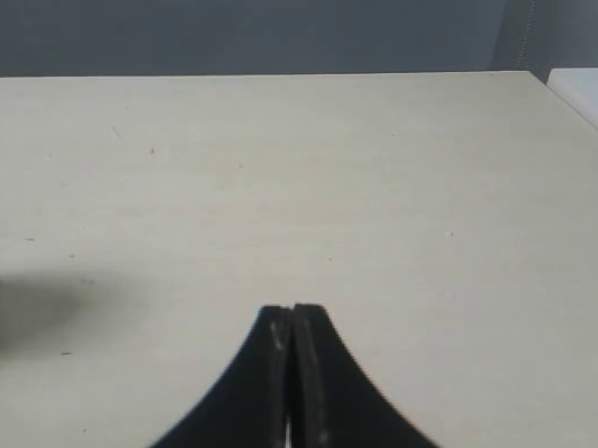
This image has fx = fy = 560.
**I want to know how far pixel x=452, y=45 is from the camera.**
Somewhere near 94.0 cm.

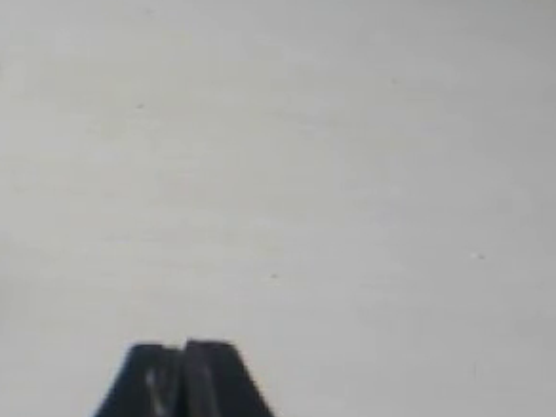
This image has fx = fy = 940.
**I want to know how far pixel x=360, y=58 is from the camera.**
Somewhere near 57.6 cm.

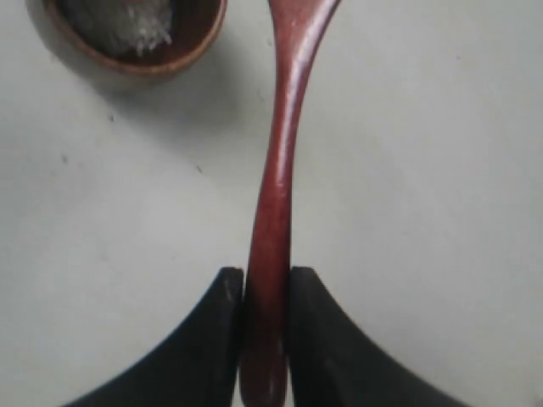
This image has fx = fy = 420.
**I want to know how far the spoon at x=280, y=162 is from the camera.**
Somewhere near 11.0 cm.

